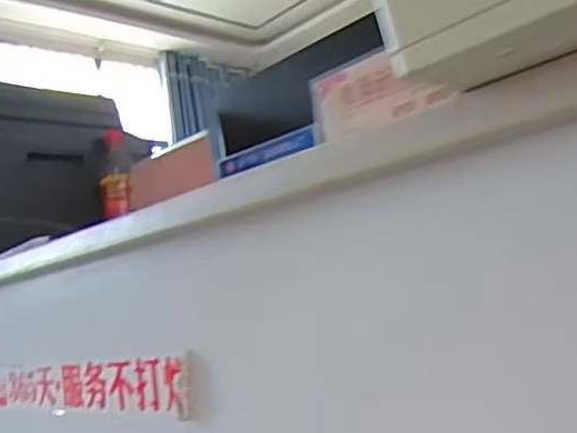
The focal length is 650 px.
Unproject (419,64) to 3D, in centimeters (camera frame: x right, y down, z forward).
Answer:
(6.5, -7.5, 31.9)

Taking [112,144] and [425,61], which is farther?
[112,144]

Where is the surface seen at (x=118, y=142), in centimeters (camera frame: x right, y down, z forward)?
(-30.9, -13.4, 117.7)

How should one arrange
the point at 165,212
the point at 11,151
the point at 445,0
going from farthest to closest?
the point at 11,151, the point at 165,212, the point at 445,0

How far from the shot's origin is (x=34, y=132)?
43.36 inches

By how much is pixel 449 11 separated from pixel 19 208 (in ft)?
3.051

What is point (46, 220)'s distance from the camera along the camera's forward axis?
1.094 meters

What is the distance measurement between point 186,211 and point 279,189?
0.093 m

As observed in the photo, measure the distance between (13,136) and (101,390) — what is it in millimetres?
557

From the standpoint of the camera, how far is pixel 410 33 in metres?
0.322

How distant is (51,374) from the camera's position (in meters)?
0.796

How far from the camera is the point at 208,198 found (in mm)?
576

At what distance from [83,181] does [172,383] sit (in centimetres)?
63.1

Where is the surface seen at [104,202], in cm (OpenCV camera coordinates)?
(-32.5, -2.5, 114.8)

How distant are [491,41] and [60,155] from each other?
3.141 ft

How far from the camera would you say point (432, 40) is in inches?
12.37

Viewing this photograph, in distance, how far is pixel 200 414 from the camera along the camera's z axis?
58.3 cm

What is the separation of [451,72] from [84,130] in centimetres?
94.0

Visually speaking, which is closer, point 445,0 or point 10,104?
point 445,0

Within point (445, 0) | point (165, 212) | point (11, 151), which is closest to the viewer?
point (445, 0)

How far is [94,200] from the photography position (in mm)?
1147

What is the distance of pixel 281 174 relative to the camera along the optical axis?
545mm

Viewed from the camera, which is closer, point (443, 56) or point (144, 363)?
point (443, 56)
